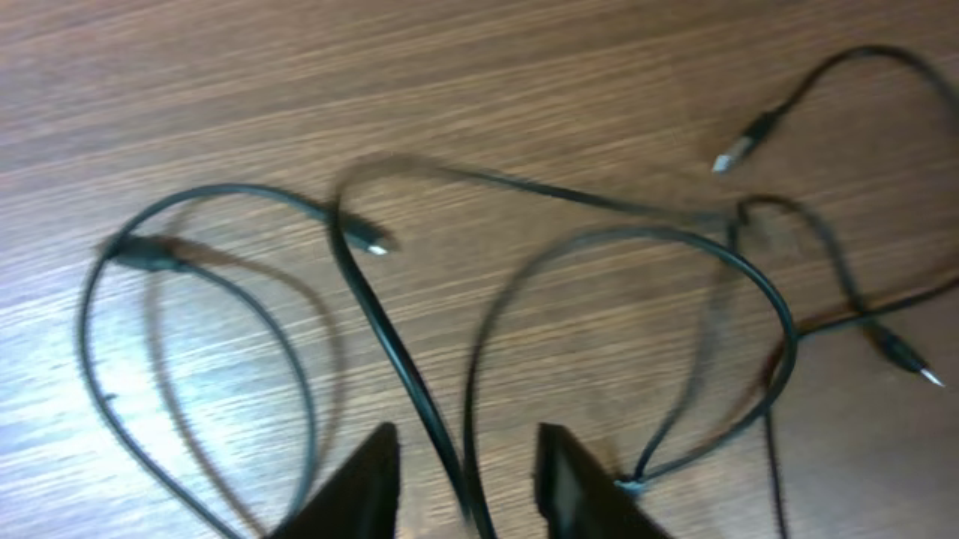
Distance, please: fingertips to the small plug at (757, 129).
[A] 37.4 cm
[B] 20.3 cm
[B]
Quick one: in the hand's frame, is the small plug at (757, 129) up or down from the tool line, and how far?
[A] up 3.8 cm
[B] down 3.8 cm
[A]
